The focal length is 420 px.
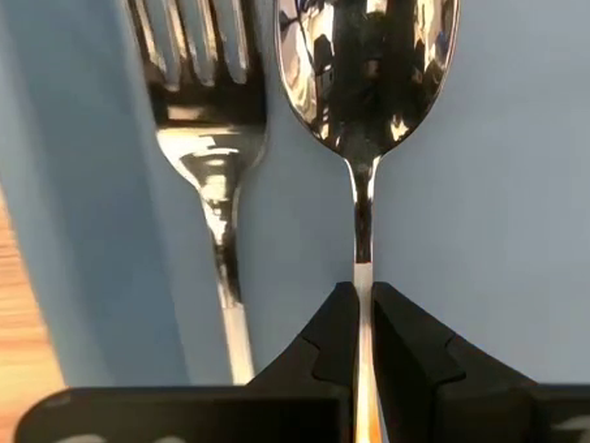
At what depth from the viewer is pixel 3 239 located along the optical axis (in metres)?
0.104

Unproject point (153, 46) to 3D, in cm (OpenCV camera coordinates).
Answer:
(-2.8, -3.5, 8.7)

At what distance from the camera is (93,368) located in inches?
4.51

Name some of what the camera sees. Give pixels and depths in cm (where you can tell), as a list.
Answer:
- mirror-polished metal spoon (362, 68)
- glossy steel fork (206, 107): 9.0 cm
- smooth blue plastic tray (555, 185): 10.8 cm

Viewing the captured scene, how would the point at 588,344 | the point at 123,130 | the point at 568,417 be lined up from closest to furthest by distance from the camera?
the point at 568,417
the point at 123,130
the point at 588,344

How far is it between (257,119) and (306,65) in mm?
16

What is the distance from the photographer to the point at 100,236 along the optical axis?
0.103 m

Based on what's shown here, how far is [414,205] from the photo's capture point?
0.105 m

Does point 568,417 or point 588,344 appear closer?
point 568,417

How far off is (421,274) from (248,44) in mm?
71

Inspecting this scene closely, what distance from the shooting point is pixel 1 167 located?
98 mm

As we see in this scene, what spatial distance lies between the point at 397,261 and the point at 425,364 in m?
0.048

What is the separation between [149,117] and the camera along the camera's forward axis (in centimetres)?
9.6

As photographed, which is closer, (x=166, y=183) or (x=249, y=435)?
(x=249, y=435)

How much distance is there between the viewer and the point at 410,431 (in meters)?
0.069

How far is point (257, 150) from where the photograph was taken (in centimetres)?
9.4

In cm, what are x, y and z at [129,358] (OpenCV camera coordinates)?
(-4.3, 3.6, 11.4)

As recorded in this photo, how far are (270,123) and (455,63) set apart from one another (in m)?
0.045
